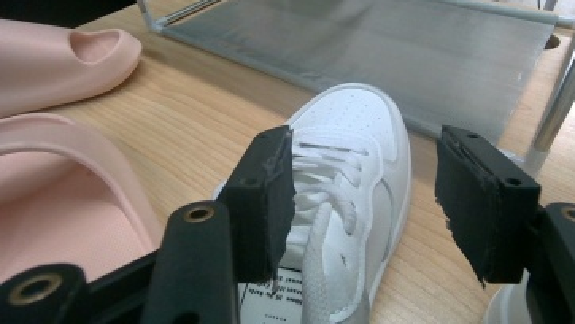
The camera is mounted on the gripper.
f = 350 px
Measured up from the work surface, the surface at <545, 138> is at 3.8cm.
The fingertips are 12.3cm off the work surface.
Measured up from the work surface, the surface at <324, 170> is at 8.3cm.
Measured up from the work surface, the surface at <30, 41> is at 5.9cm.
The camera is 20.6cm above the work surface.
